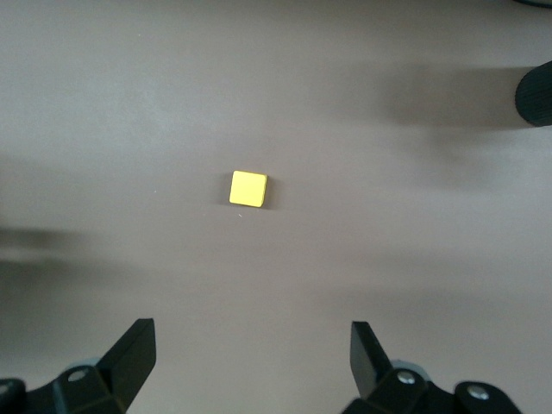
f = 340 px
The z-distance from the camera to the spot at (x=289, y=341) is 59 cm.
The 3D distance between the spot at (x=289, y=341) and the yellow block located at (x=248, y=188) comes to 29 cm.
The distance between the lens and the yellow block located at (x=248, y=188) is 51 cm.
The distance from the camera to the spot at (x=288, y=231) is 57 cm.
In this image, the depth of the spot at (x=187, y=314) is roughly 59 cm.
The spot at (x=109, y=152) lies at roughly 56 cm from the camera.
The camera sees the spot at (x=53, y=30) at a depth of 54 cm.
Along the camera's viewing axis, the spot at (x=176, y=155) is 56 cm out.
